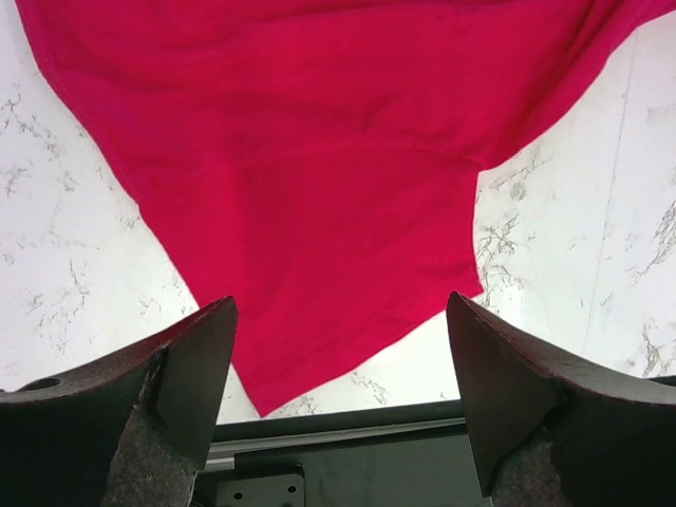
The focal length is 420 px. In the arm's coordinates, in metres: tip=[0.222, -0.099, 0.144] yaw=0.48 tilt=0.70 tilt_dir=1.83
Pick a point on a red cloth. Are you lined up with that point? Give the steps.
Red cloth: pixel (299, 145)
Spot straight below the gripper: (304, 243)
Offset right in the image ≈ -0.003 m
Offset up in the image ≈ 0.064 m
Image right, in the arm's axes = (cos(yaw), sin(yaw)) = (cos(0.48), sin(0.48)) = (0.887, 0.462)
Image up, in the arm's axes = (-sin(yaw), cos(yaw)) = (-0.462, 0.887)
Move = offset right × image right + offset up × image up = -0.003 × (0.887, 0.462) + 0.064 × (-0.462, 0.887) = (-0.032, 0.055) m
Target = tip + move = (0.222, -0.099) + (-0.032, 0.055) = (0.190, -0.044) m
Distance to move = √((-0.032)² + 0.055²) = 0.064 m
Lined up (within 0.02 m)? 0.064 ≥ 0.02, so no
